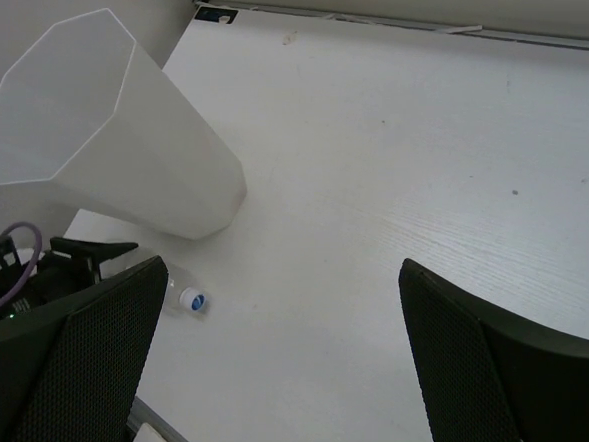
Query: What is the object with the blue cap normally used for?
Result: It looks like a bottle, which is normally used for holding liquid.
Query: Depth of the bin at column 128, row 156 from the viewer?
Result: 40.5 cm.
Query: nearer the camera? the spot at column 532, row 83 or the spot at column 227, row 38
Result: The spot at column 532, row 83.
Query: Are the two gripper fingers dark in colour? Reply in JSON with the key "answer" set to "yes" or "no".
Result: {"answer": "yes"}
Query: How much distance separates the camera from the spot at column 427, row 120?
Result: 55.6 cm.
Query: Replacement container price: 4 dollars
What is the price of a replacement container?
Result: A replacement container costs 4 dollars.
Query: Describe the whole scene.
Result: A mostly bare white surface is seen from above, with a large pale angular container at the upper left. A small clear item with a blue end lies below it, near some black objects and a purple cord at the left edge. Two dark gripper fingers reach in from the bottom of the picture.
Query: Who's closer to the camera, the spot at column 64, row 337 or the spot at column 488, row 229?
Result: The spot at column 64, row 337.
